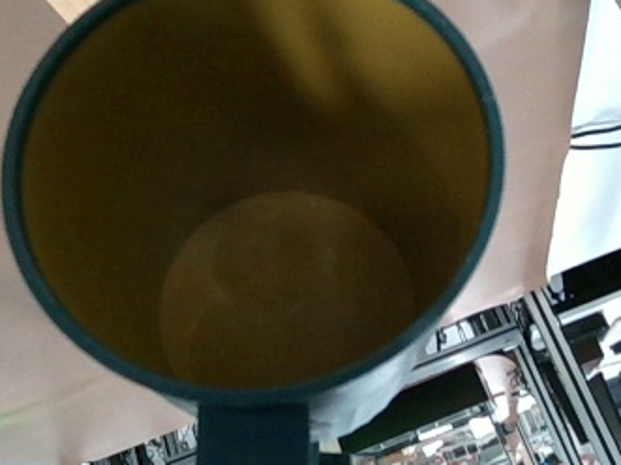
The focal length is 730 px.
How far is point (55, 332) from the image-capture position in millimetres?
970

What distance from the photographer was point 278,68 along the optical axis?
15.8 cm

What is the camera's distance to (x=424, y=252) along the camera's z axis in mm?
177

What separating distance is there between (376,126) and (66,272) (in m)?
0.074

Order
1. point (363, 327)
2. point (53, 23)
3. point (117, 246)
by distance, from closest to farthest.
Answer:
1. point (117, 246)
2. point (363, 327)
3. point (53, 23)

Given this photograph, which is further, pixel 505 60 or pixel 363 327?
pixel 505 60

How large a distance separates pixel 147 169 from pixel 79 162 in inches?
1.03

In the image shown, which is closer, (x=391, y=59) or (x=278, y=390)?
(x=278, y=390)

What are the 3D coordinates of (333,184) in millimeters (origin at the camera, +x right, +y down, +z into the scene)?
(6, -13, 198)

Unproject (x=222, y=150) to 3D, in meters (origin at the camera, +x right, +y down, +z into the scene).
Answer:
(-0.022, -0.020, 0.183)

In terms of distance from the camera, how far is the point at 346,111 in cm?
16.6

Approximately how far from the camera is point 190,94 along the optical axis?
0.161 metres

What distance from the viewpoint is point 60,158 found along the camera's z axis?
0.136 meters

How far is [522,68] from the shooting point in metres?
0.748

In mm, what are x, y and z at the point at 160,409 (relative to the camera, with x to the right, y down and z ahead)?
(-312, 369, 1508)

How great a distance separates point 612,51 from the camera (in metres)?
0.790

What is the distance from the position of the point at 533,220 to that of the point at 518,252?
0.493 feet

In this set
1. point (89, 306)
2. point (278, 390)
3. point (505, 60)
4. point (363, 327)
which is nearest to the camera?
point (278, 390)

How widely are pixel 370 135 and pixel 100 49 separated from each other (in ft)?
0.208

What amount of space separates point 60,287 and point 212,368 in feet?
0.266

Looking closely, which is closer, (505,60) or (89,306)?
(89,306)

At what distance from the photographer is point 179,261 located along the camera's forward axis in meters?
0.202

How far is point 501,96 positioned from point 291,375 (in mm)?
656
